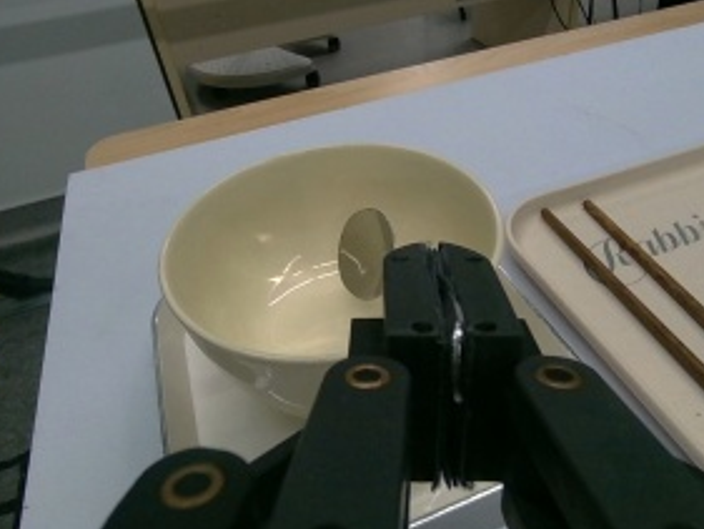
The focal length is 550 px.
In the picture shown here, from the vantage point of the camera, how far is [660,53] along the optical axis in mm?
434

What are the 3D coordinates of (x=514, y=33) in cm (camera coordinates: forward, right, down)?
(179.3, 55.0, -77.7)

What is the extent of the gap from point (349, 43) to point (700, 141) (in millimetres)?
1950

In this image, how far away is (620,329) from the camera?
0.741 feet

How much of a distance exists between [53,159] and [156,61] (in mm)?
351

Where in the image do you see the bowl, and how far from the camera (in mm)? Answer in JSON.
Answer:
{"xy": [259, 279], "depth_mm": 239}

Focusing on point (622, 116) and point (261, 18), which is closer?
point (622, 116)

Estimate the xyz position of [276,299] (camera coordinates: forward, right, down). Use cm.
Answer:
(24.2, -3.3, 1.5)

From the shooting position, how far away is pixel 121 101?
1307 mm

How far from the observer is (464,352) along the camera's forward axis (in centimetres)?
8.1

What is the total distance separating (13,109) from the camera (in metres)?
1.25

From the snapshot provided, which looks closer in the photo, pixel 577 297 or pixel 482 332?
pixel 482 332

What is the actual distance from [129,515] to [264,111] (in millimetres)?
453

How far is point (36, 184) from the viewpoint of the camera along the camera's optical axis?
4.489 ft

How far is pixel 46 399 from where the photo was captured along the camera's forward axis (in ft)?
0.78

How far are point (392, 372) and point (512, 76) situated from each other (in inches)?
16.23

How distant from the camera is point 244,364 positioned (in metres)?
0.16

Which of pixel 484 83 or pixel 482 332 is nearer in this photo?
pixel 482 332
